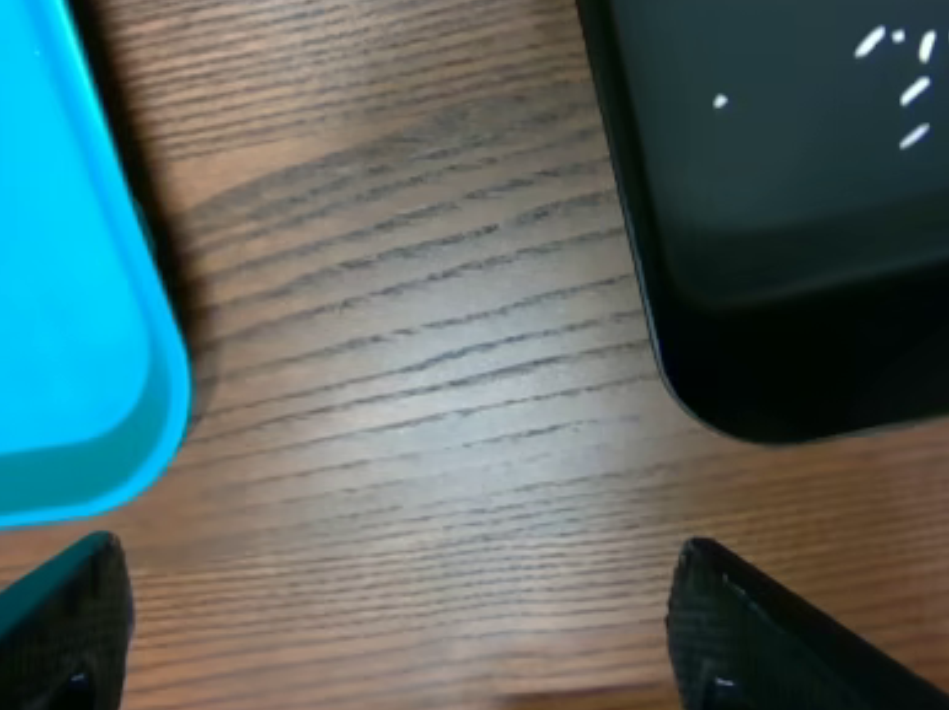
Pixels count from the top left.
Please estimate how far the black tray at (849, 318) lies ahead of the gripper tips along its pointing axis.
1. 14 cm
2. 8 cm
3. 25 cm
2. 8 cm
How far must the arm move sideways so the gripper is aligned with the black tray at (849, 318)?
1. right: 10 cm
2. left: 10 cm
1. right: 10 cm
